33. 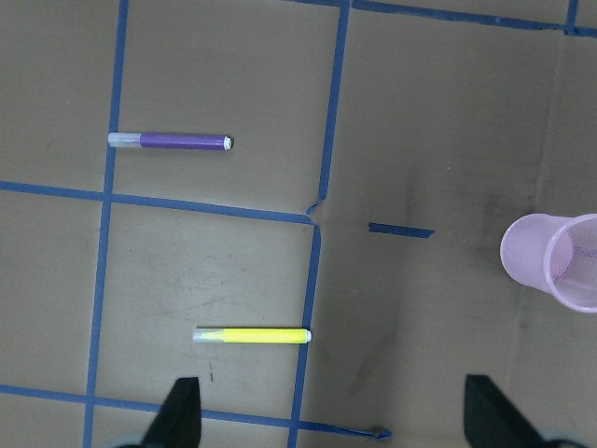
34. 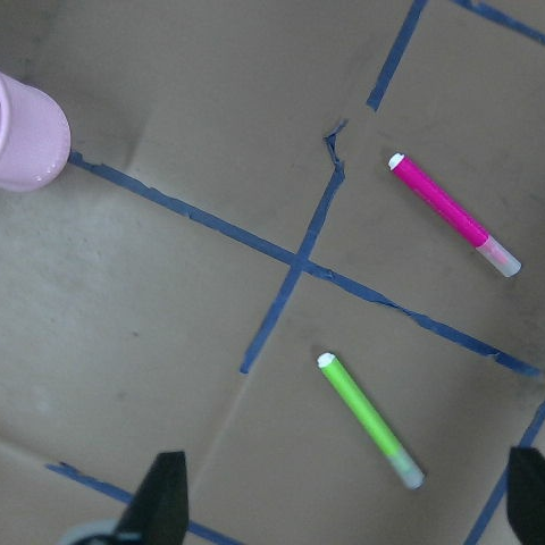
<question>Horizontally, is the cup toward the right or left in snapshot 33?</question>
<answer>right</answer>
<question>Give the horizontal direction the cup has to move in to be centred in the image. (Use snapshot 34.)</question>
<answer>right</answer>
